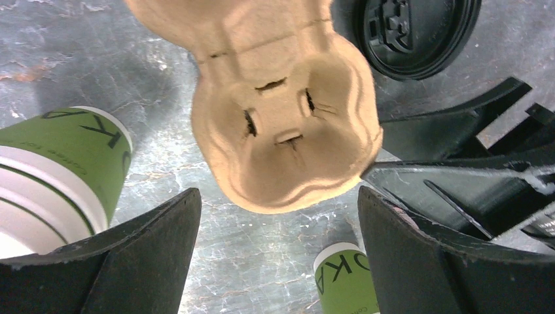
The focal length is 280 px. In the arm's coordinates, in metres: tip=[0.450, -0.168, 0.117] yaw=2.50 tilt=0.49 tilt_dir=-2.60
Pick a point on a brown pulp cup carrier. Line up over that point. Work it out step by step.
Brown pulp cup carrier: at (288, 130)
Going straight down, the gripper lands at: (265, 157)
Error right in the picture ≈ 0.019 m
Error up in the picture ≈ 0.013 m
Picture right, in the arm's axes = (cos(yaw), sin(yaw)) = (cos(2.50), sin(2.50)) = (-0.801, 0.598)
Picture up, in the arm's axes = (-sin(yaw), cos(yaw)) = (-0.598, -0.801)
Move = error right · picture right + error up · picture up = 0.019 · (-0.801, 0.598) + 0.013 · (-0.598, -0.801) = (-0.023, 0.001) m
Goal = tip + move = (0.450, -0.168) + (-0.023, 0.001) = (0.427, -0.167) m
Distance to move = √((-0.023)² + 0.001²) = 0.023 m
Lined up before the move (within 0.02 m)? 0.023 ≥ 0.02, so no
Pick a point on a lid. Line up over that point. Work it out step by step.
Lid: at (413, 32)
Going straight down, the gripper lands at: (265, 157)
Error right in the picture ≈ 0.120 m
Error up in the picture ≈ 0.077 m
Picture right, in the arm's axes = (cos(yaw), sin(yaw)) = (cos(2.50), sin(2.50)) = (-0.801, 0.598)
Picture up, in the arm's axes = (-sin(yaw), cos(yaw)) = (-0.598, -0.801)
Move = error right · picture right + error up · picture up = 0.120 · (-0.801, 0.598) + 0.077 · (-0.598, -0.801) = (-0.142, 0.010) m
Goal = tip + move = (0.450, -0.168) + (-0.142, 0.010) = (0.308, -0.158) m
Distance to move = √((-0.142)² + 0.010²) = 0.142 m
Lined up before the move (within 0.02 m)? 0.142 ≥ 0.02, so no
